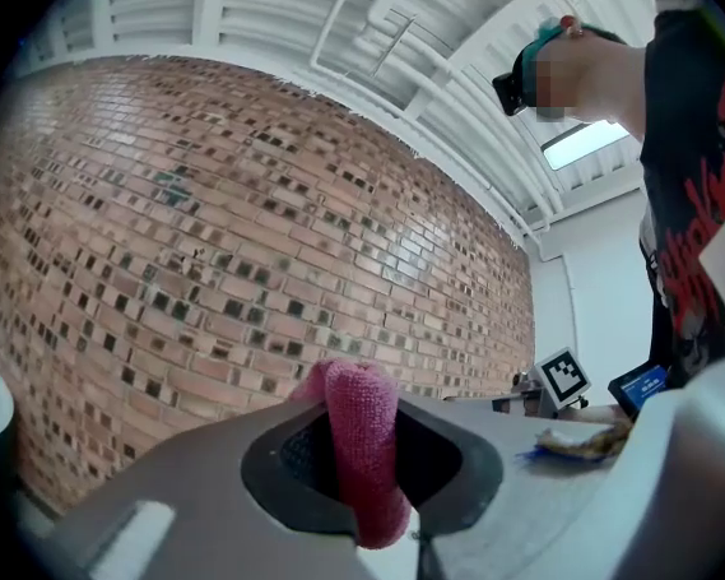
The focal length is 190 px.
**How far apart are point (367,228) and point (416,130) in real space, point to point? [cm]**
About 89.4 cm apart.

**Tell me: point (497,251) or point (416,130), which is nearer the camera?**
Point (416,130), it seems.

**How far away does point (367,228) sit from the point where this was shot? [cm]**
76.9 cm from the camera.

**nearer the camera? point (380,170) or point (447,222)**
Pretty sure it's point (380,170).

**Depth-wise, point (445,188) or point (426,261): which comes first?**
Point (426,261), by the look of it.

**Q: distance between point (445,188) and point (497,251)? [cm]**
Approximately 62.1 cm.

